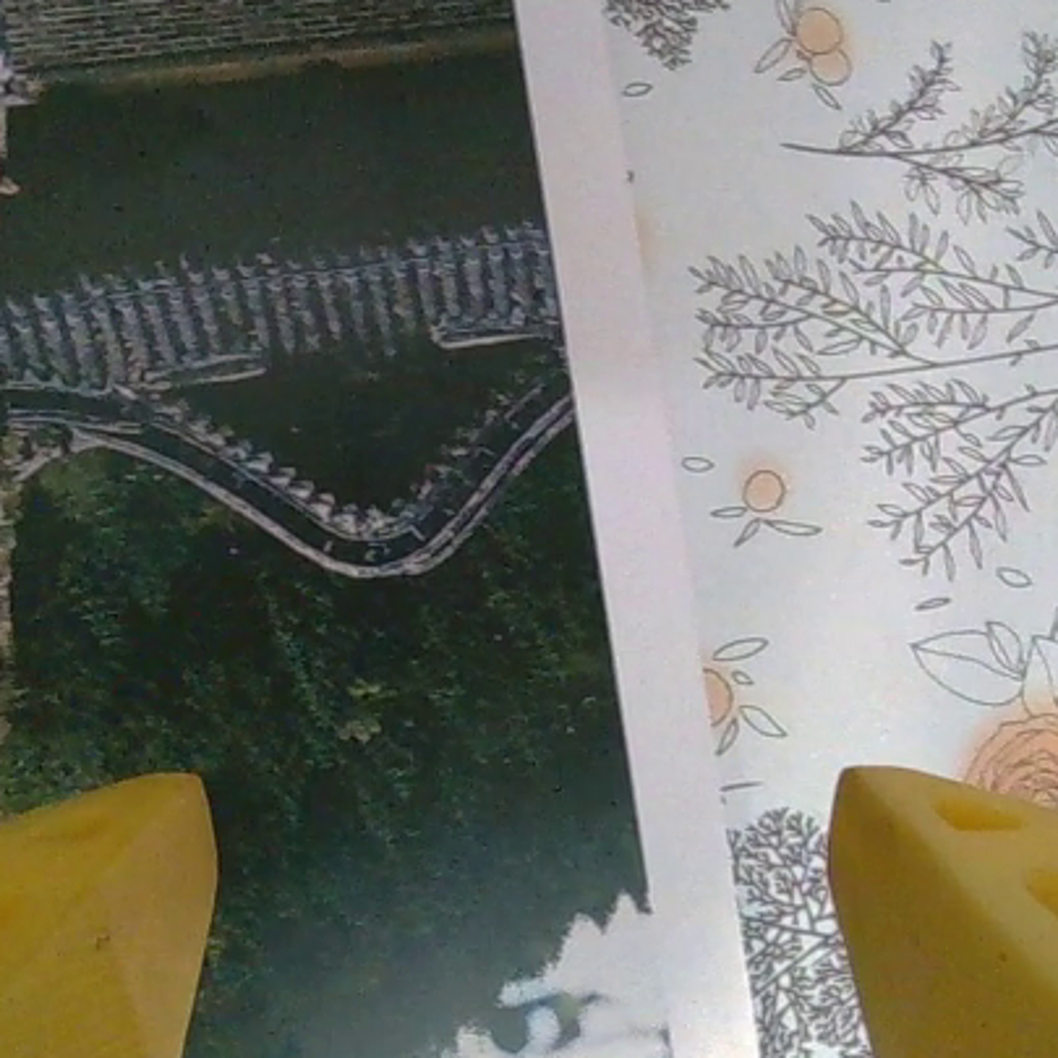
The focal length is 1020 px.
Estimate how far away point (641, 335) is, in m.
0.195
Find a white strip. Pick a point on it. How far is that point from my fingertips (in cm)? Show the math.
Where the fingertips would meet: pixel (522, 818), depth ≈ 9.4 cm
White strip: pixel (617, 411), depth ≈ 19.4 cm
Ahead = object depth − fingertip depth = 19.4 − 9.4 = 10.0 cm
Right of the fingertips ≈ 2.0 cm
Down from the fingertips ≈ -4.1 cm
Straight-line distance = √(ahead² + right² + down²) = √(10.0² + 2.0² + (-4.1)²) = 11.0 cm
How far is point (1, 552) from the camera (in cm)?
17.3
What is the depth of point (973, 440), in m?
0.207
